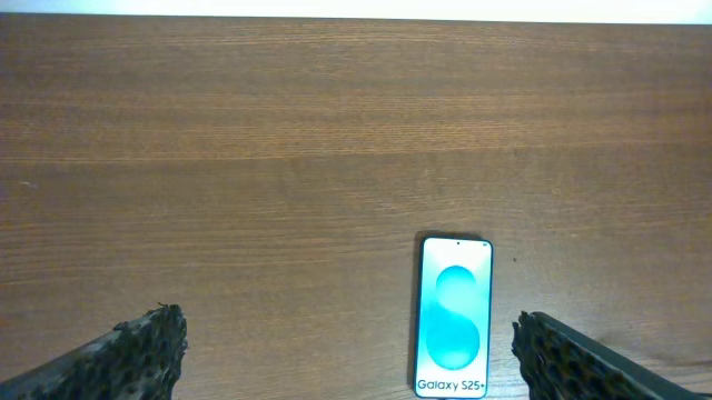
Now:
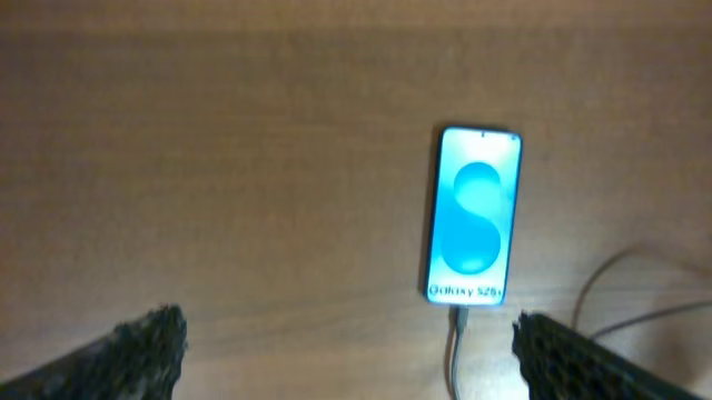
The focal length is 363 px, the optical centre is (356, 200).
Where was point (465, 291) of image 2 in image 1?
[451, 386]
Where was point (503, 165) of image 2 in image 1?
[477, 267]
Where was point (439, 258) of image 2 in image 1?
[426, 355]
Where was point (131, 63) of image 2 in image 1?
[158, 188]
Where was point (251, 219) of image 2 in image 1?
[255, 322]
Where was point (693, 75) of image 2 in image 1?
[632, 185]
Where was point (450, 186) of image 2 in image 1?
[432, 287]
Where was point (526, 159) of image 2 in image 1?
[497, 261]
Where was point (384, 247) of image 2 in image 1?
[375, 345]
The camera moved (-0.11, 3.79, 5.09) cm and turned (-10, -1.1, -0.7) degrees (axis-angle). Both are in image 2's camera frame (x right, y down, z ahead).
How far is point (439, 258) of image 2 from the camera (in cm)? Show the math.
In image 1: (426, 355)
Lens distortion: small
With the camera's turn undone = (426, 355) rotated by (10, 1.1, 0.7) degrees = (428, 286)
Disparity in y = 286 − 258 = 28 px
Pixels from centre = 286 − 200 = 86 px
Depth = (focal length × move down − pixels from centre × move ahead) / disparity = (363 × 3.79 − 86 × 5.09) / 28 = (1375.77 − 437.74) / 28 = 938.03 / 28 = 33.5 cm
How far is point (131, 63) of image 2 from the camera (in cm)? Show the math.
In image 1: (158, 188)
Lens distortion: small
With the camera's turn undone = (158, 188) rotated by (10, 1.1, 0.7) degrees = (163, 122)
Disparity in y = 122 − 63 = 59 px
Pixels from centre = 122 − 200 = -78 px
Depth = (focal length × move down − pixels from centre × move ahead) / disparity = (363 × 3.79 − (-78) × 5.09) / 59 = (1375.77 − (-397.02)) / 59 = 1772.79 / 59 = 30.0 cm
